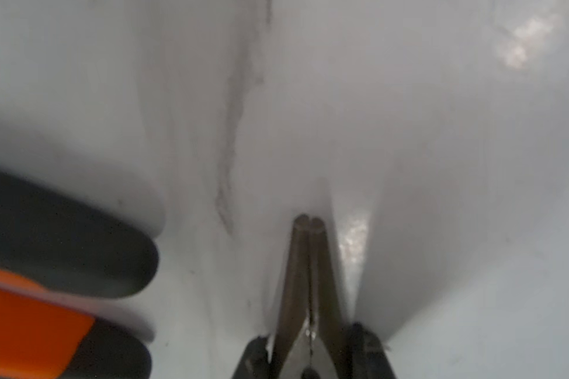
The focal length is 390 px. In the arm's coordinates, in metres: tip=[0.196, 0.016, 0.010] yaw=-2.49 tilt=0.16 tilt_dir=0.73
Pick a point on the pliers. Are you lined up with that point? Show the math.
Pliers: pixel (302, 365)
Going straight down, the gripper lands at: (314, 358)
Offset right in the image ≈ 0.000 m
Offset up in the image ≈ 0.015 m
Image right, in the arm's axes = (cos(yaw), sin(yaw)) = (cos(-2.49), sin(-2.49)) = (-0.795, -0.606)
Image up, in the arm's axes = (-sin(yaw), cos(yaw)) = (0.606, -0.795)
Move = offset right · image right + offset up · image up = 0.000 · (-0.795, -0.606) + 0.015 · (0.606, -0.795) = (0.009, -0.012) m
Target = tip + move = (0.196, 0.016) + (0.009, -0.012) = (0.205, 0.004) m
Length of the move = √(0.009² + (-0.012)²) = 0.015 m
Lined up (within 0.02 m)? 0.015 < 0.02, so yes
